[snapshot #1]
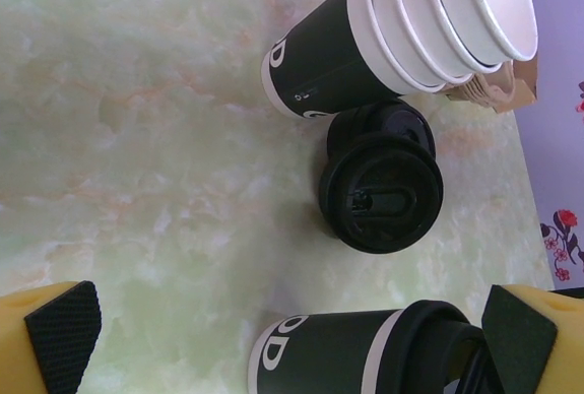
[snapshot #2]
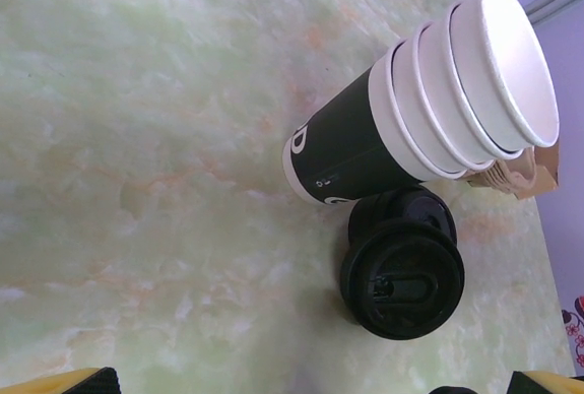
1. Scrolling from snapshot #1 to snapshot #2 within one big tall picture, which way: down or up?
up
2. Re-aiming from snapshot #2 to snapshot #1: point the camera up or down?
down
